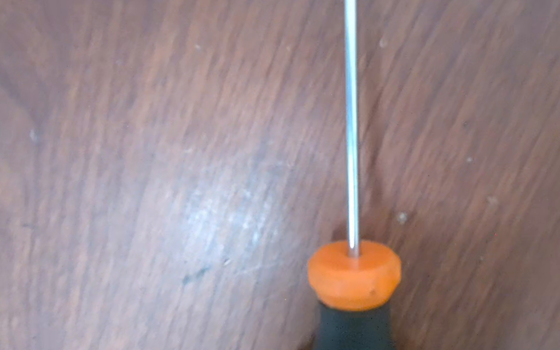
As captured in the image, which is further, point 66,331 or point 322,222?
point 66,331

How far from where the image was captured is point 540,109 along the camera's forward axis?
0.228ft

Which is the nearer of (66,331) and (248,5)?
(248,5)

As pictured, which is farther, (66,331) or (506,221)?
(66,331)

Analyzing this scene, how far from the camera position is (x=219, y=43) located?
0.270 feet

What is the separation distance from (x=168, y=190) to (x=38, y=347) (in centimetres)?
5.4

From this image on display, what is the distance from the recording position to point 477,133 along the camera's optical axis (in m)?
0.073

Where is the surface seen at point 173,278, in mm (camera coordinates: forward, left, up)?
(96, 24, -23)

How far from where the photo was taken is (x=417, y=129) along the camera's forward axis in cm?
7.6

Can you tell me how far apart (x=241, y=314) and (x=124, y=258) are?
1.20 inches

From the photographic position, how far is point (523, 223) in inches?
2.93

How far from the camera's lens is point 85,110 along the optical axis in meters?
0.092

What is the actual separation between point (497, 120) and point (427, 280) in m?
0.038

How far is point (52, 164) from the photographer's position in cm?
9.6

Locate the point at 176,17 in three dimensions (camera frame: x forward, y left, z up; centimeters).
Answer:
(8.3, 2.0, 3.0)

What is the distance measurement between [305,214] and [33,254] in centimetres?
6.6

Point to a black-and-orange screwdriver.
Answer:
(352, 341)

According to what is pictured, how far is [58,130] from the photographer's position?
9.4 cm
